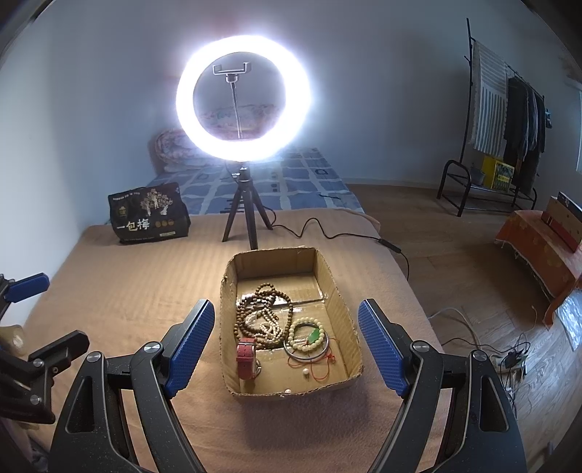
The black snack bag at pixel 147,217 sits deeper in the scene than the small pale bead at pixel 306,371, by 10 inches.
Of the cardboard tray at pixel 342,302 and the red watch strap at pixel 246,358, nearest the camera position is the red watch strap.
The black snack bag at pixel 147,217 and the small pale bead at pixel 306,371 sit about 21 inches from each other.
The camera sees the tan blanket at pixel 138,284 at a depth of 17 inches.
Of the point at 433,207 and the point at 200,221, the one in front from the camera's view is the point at 200,221.
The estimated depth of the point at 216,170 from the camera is 43 inches.
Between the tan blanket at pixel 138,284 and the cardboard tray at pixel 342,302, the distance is 17 inches.
